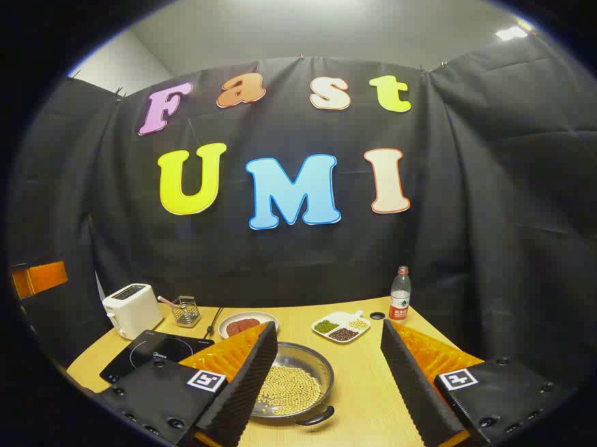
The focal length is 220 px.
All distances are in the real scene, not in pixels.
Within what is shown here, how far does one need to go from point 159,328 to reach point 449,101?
169.1 centimetres

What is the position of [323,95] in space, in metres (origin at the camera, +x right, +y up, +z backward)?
(0.085, 0.644, -0.815)

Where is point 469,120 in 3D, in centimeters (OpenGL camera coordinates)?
(72.8, 54.4, -64.5)

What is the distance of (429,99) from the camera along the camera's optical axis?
794mm

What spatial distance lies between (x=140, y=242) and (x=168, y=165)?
1.341 feet

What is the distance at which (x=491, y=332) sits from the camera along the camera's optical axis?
46.3cm

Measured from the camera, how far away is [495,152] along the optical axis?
0.551m

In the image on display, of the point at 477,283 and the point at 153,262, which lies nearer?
the point at 477,283

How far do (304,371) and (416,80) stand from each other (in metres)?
1.470

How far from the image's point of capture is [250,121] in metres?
0.807

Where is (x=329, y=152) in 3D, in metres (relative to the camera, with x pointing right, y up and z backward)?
(0.118, 0.322, -0.829)

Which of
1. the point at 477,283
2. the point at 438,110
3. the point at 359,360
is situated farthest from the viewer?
the point at 438,110

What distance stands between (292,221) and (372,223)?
32.4 cm

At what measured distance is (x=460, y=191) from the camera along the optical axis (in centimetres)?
77.2

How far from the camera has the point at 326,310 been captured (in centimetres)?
77.3

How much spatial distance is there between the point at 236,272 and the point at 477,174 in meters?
1.091

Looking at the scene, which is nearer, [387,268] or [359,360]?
[359,360]

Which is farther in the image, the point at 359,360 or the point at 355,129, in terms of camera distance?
the point at 355,129

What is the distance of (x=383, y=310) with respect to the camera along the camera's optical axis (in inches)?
28.09

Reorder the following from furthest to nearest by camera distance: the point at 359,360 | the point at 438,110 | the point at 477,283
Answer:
the point at 438,110 → the point at 477,283 → the point at 359,360

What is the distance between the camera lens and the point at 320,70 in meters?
0.806

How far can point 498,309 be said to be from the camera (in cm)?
47.2

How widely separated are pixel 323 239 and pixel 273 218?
21.2 centimetres
